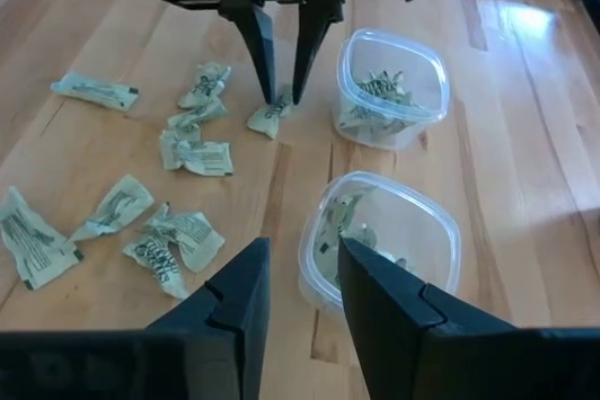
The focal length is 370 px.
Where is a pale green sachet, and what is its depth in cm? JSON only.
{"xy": [115, 96], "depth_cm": 27.7}
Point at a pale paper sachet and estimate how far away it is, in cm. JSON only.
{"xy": [45, 252], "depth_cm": 21.6}
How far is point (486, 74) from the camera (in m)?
0.400
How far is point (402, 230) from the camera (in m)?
0.234
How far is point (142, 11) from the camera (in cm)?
34.3
